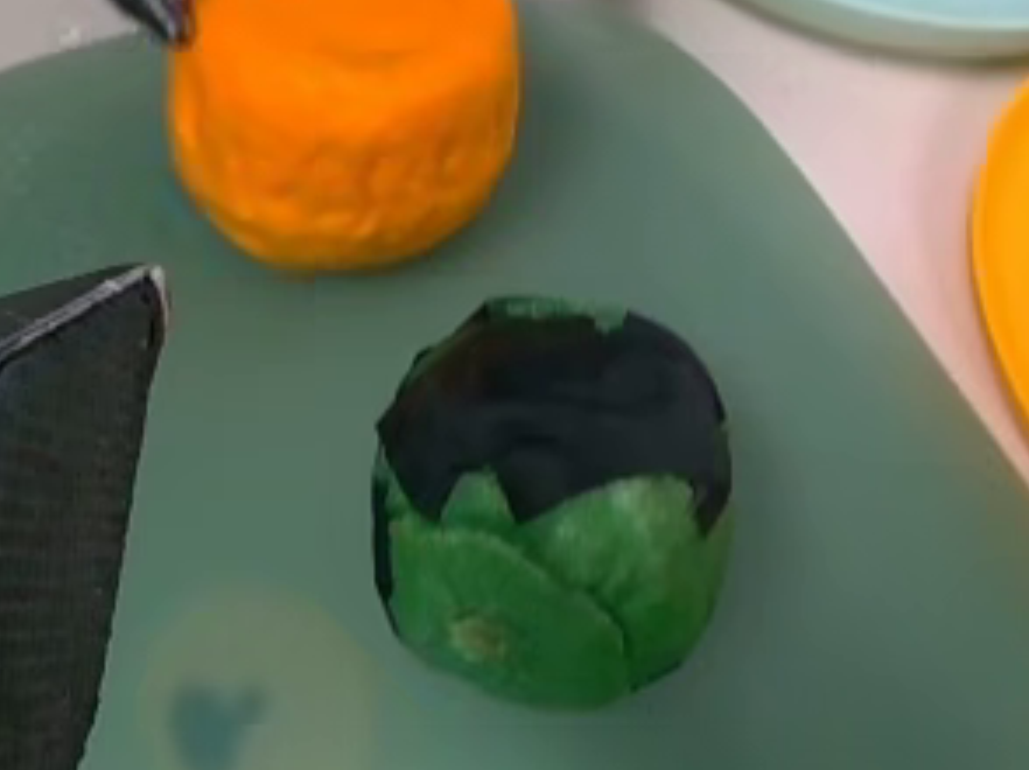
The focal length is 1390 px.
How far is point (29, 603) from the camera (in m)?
0.074
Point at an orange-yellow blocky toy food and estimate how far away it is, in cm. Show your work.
Position in the image: (341, 99)
Endpoints: (169, 87), (519, 87)
Size in the image = 519 - 169 = 350 px
Actual size ~ 6.5 cm
Distance = focal length * actual size / size in the image = 1390 * 6.5 / 350 = 25.8 cm
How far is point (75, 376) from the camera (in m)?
0.083
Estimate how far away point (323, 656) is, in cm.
23.1
